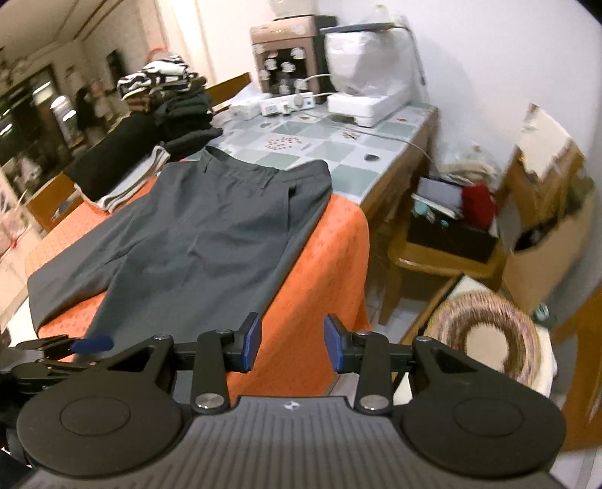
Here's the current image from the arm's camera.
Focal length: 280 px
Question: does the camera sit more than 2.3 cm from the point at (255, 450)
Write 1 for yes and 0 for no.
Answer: 1

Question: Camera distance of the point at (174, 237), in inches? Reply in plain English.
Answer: The z-distance from the camera to the point at (174, 237) is 17.6 in.

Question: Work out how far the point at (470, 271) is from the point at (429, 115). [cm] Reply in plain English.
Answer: A string stretched from the point at (470, 271) to the point at (429, 115) would measure 51.7 cm.

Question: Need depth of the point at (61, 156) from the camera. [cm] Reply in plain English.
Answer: Measured from the camera, the point at (61, 156) is 329.1 cm away.

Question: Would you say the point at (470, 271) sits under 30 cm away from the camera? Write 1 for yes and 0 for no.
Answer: 0

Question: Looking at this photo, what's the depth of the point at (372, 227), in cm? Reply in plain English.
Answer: Measured from the camera, the point at (372, 227) is 54.6 cm away.

